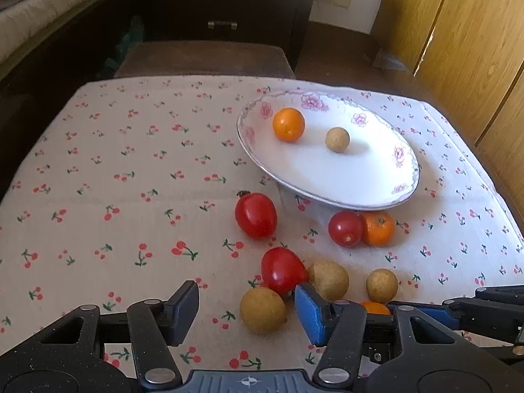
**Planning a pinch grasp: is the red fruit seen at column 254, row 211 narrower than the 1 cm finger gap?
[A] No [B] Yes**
[A] No

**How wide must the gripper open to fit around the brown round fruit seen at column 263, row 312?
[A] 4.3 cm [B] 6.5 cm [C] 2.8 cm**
[C] 2.8 cm

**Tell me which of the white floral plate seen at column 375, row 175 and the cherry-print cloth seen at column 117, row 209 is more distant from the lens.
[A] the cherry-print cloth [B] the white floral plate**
[B] the white floral plate

